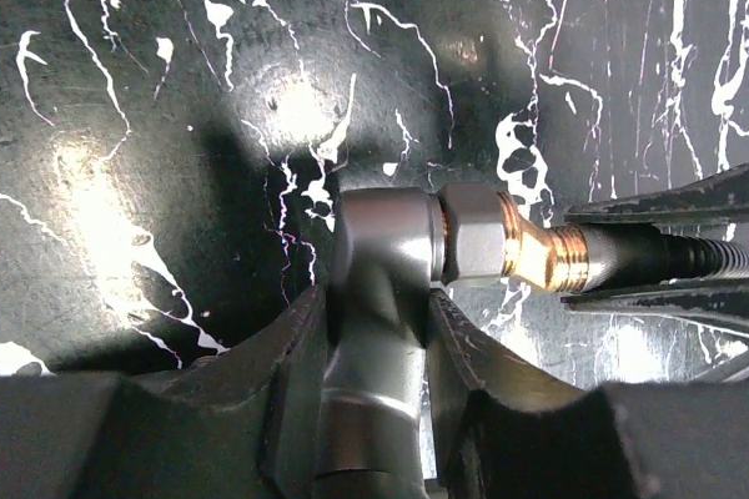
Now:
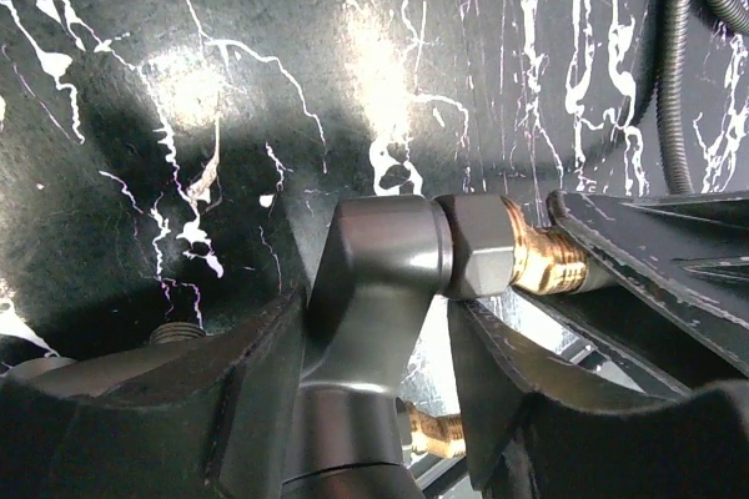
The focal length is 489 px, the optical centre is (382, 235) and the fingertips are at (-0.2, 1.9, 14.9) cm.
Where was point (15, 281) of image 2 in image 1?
[158, 215]
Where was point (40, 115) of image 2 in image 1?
[200, 61]
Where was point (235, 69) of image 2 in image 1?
[375, 33]
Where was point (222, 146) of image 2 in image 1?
[354, 108]
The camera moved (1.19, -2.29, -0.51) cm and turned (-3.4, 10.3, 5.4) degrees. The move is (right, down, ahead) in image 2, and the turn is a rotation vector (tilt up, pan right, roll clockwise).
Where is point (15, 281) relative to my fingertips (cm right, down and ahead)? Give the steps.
In image 1: (158, 215)
Lens distortion: small
Corrected for the turn = (158, 215) rotated by (3.4, -10.3, -5.4) degrees = (37, 210)
Shift in y = 210 − 281 = -71 px
Pixels from centre = 210 − 235 = -25 px
Depth = (focal length × move down − pixels from centre × move ahead) / shift = (489 × (-2.29) − (-25) × (-0.51)) / (-71) = (-1119.81 − 12.75) / (-71) = -1132.56 / (-71) = 16.0 cm
Right of the camera ≈ -12.2 cm
Down from the camera ≈ 1.5 cm
Offset = (right, down, depth) − fingertips = (-12.2, 1.5, 16.0) − (-0.2, 1.9, 14.9) = (-12.0, -0.4, 1.1) cm
Is that point where the fingertips would close? no
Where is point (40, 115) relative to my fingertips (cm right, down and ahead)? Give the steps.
In image 1: (200, 61)
Lens distortion: small
Corrected for the turn = (200, 61) rotated by (3.4, -10.3, -5.4) degrees = (66, 34)
Shift in y = 34 − 115 = -81 px
Pixels from centre = 34 − 235 = -201 px
Depth = (focal length × move down − pixels from centre × move ahead) / shift = (489 × (-2.29) − (-201) × (-0.51)) / (-81) = (-1119.81 − 102.51) / (-81) = -1222.32 / (-81) = 15.1 cm
Right of the camera ≈ -10.7 cm
Down from the camera ≈ -3.8 cm
Offset = (right, down, depth) − fingertips = (-10.7, -3.8, 15.1) − (-0.2, 1.9, 14.9) = (-10.5, -5.7, 0.2) cm
Is that point where the fingertips would close? no
